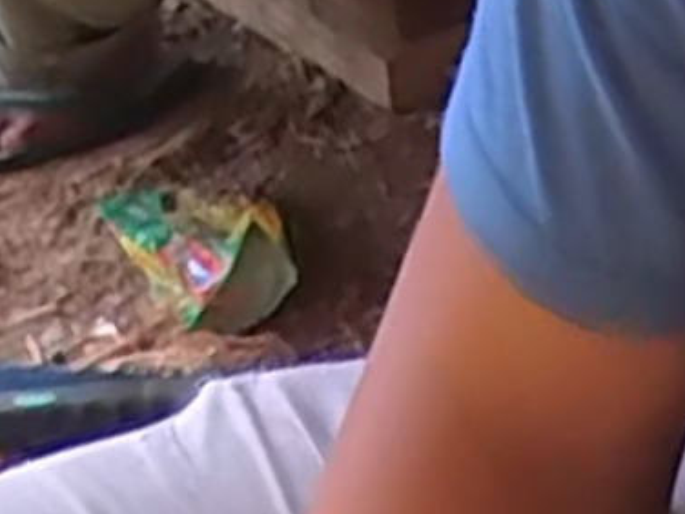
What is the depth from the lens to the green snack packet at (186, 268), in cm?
97.6
